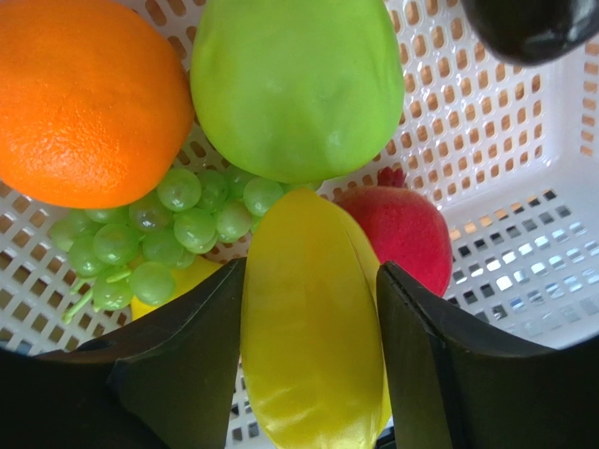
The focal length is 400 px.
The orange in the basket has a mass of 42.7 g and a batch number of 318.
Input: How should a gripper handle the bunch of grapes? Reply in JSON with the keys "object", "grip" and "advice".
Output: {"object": "bunch of grapes", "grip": "gentle", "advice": "Close slowly around the middle of the bunch and lift it steadily so that no grapes are pulled off."}
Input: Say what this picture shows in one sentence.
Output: A gripper with dark fingers is at a yellow fruit in a white plastic basket that holds several other colourful pieces of fruit.
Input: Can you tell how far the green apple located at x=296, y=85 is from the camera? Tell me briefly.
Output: In camera coordinates, the green apple located at x=296, y=85 has a depth of 128 millimetres.
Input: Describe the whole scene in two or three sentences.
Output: The view looks down into a white basket with a grid of holes, where an orange, a large green fruit, green grapes and a red fruit lie close together. Two dark gripper fingers are on either side of a yellow fruit at the front. A shiny dark object is partly visible in the top right corner.
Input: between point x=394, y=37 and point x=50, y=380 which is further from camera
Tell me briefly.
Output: Comparing point x=50, y=380 and point x=394, y=37, the more distant object is point x=394, y=37.
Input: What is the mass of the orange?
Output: The orange has a mass of 42.7 g.
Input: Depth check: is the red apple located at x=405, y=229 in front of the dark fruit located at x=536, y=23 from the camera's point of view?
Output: No
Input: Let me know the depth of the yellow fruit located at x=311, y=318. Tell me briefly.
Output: The range from the camera to the yellow fruit located at x=311, y=318 is 125 millimetres.
